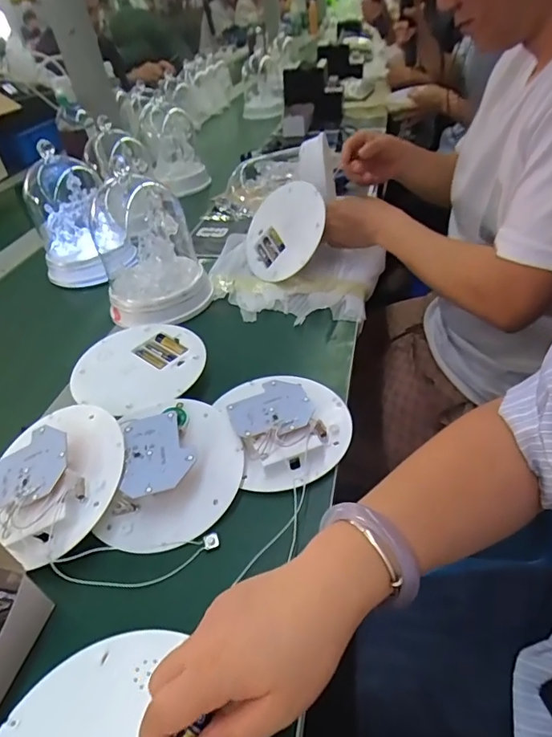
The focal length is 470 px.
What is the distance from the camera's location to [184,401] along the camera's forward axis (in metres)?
0.475

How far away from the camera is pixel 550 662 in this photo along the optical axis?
35.3cm

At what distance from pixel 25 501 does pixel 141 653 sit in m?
0.159

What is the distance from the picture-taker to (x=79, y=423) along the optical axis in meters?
0.445

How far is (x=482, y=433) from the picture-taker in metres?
0.324

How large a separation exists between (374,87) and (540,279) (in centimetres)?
136.5

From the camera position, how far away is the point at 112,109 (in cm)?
113.6

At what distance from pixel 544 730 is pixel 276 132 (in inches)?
53.40

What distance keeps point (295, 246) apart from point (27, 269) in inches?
17.12

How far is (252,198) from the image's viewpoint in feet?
2.748

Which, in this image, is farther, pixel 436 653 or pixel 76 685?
pixel 436 653

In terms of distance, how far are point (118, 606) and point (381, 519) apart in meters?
0.215

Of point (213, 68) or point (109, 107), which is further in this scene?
point (213, 68)

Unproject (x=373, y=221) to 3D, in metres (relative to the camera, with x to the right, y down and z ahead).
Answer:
(0.136, -0.205, 0.653)

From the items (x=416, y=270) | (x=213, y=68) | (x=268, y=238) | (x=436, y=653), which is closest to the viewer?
(x=436, y=653)

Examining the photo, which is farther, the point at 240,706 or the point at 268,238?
the point at 268,238

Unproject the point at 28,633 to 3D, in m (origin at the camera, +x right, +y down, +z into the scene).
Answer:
(-0.173, 0.184, 0.326)

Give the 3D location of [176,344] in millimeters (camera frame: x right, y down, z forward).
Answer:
(-118, -29, 557)

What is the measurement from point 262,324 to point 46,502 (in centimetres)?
33.8

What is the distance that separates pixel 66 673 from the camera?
29.0cm

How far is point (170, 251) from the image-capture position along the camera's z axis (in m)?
0.640

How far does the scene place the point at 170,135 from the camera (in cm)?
103.4

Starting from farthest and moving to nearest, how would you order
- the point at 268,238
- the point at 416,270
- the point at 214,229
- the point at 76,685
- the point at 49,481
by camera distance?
the point at 214,229 > the point at 268,238 > the point at 416,270 > the point at 49,481 > the point at 76,685
